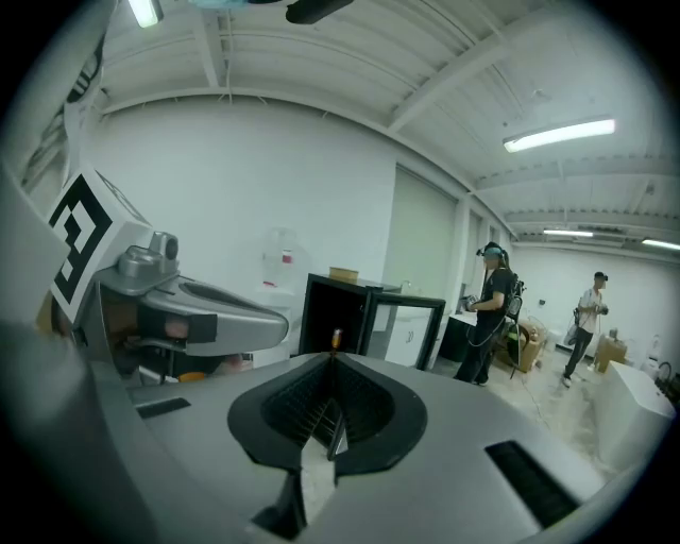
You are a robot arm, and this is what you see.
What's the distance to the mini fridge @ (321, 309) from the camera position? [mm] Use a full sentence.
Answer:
The range from the camera to the mini fridge @ (321, 309) is 848 millimeters.
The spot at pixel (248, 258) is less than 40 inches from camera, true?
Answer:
no
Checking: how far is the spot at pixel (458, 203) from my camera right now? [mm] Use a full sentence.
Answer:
The distance from the camera to the spot at pixel (458, 203) is 2339 millimeters.
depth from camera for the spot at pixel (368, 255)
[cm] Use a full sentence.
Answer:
The camera is separated from the spot at pixel (368, 255) by 169.3 centimeters.
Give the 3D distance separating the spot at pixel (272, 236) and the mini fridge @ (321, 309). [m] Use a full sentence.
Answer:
The vector from the spot at pixel (272, 236) to the mini fridge @ (321, 309) has a length of 0.673 meters.
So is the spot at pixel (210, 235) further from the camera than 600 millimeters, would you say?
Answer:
yes
